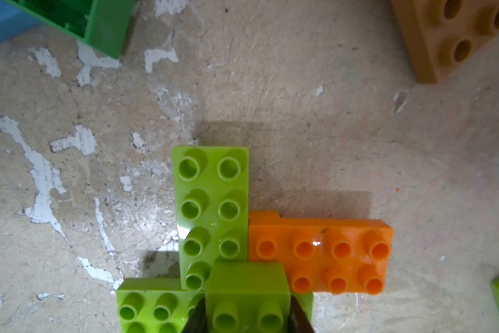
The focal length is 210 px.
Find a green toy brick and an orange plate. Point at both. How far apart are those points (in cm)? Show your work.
Green toy brick: pixel (211, 170), depth: about 8.7 cm
Orange plate: pixel (332, 255), depth: about 9.2 cm
Offset in the image plane: about 6.2 cm
Depth offset = 9.2 - 8.7 = 0.5 cm
Distance = sqrt(offset in the image plane^2 + depth offset^2) = sqrt(6.2^2 + 0.5^2) = 6.2 cm
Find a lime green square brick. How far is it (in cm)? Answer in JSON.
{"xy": [156, 306], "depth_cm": 10.0}
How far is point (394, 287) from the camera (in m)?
0.12
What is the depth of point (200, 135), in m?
0.10
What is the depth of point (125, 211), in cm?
11.4
